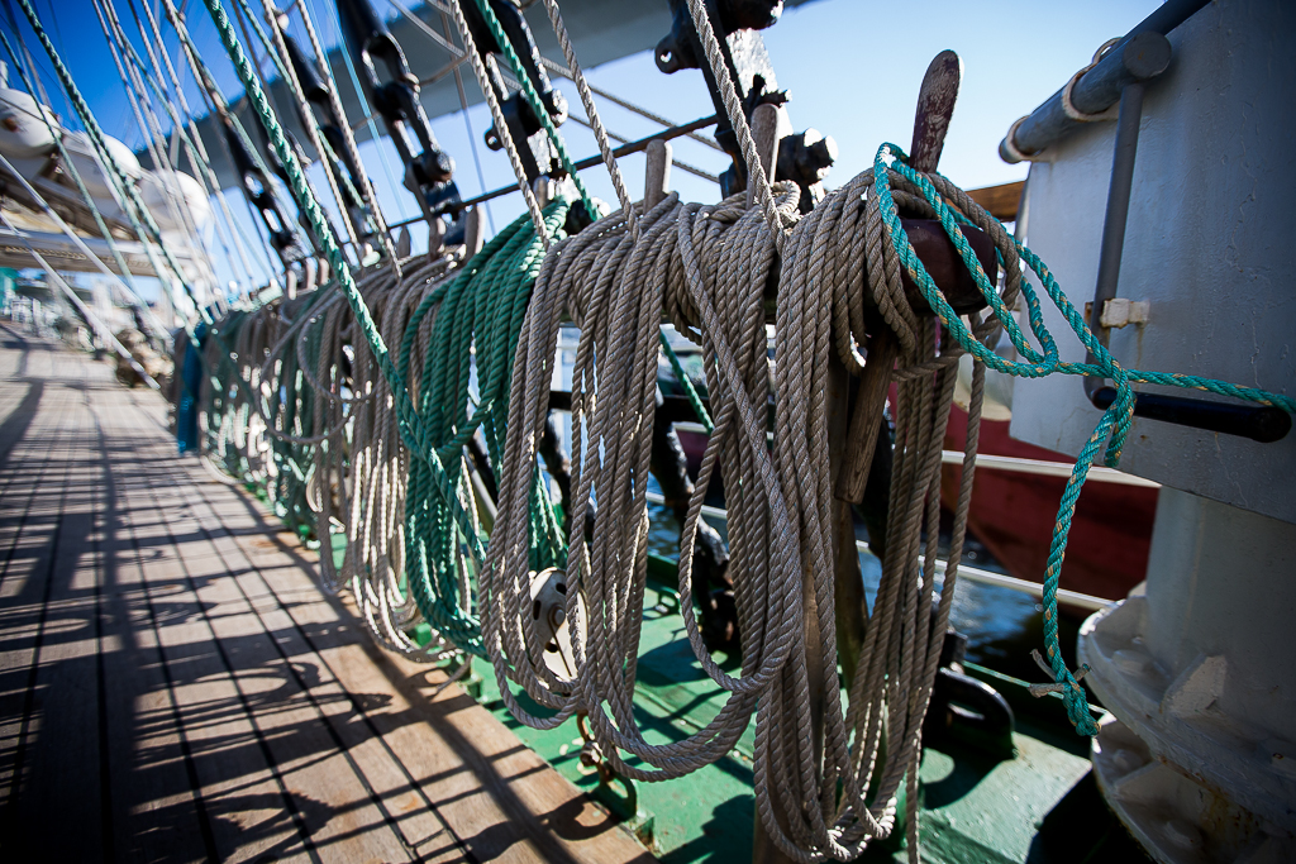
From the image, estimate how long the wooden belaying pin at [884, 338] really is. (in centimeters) 46 cm
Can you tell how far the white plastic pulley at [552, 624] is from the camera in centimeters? 79 cm
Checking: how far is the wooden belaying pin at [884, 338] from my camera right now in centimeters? 67 cm
